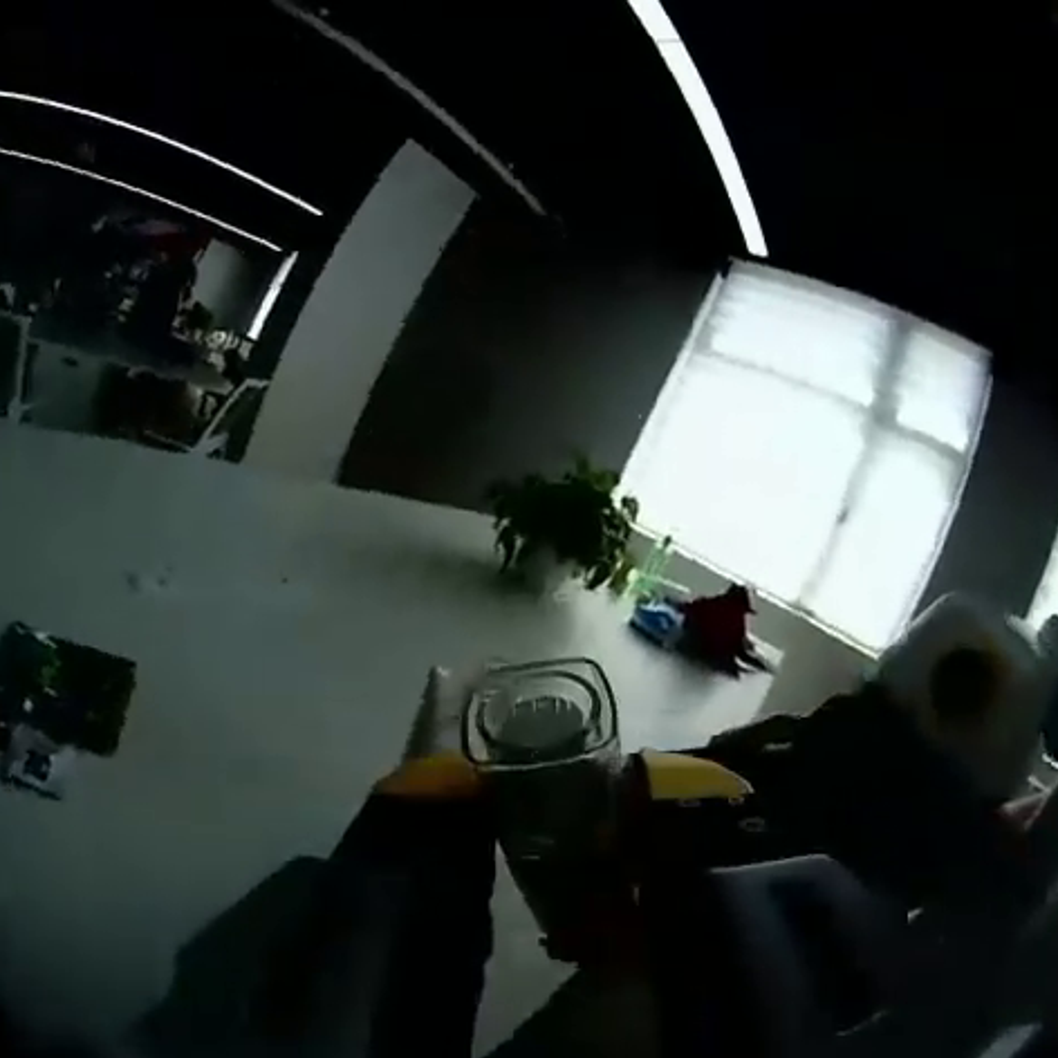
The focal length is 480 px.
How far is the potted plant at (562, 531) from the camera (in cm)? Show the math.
True size ≈ 25.6 cm
Opposite edges: (561, 582), (564, 474)
Size in pixels = sqrt((564 - 561)^2 + (582 - 474)^2) = 108 px
Distance from the camera = focal length * true size / size in pixels = 480 * 25.6 / 108 = 113.8 cm
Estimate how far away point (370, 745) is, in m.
0.41
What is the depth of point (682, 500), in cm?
261.6
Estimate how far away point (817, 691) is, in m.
2.10
